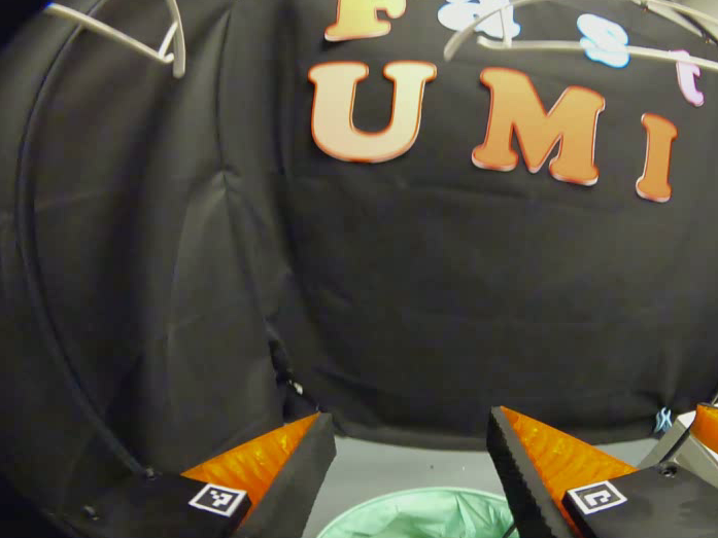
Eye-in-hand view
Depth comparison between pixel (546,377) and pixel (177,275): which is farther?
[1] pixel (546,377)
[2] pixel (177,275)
[1]
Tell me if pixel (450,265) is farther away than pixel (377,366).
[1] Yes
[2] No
[2]
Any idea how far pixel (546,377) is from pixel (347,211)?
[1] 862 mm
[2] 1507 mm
[1]
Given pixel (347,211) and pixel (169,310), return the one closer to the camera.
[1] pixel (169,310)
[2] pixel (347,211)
[1]
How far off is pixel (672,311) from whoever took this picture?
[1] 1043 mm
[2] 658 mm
[2]
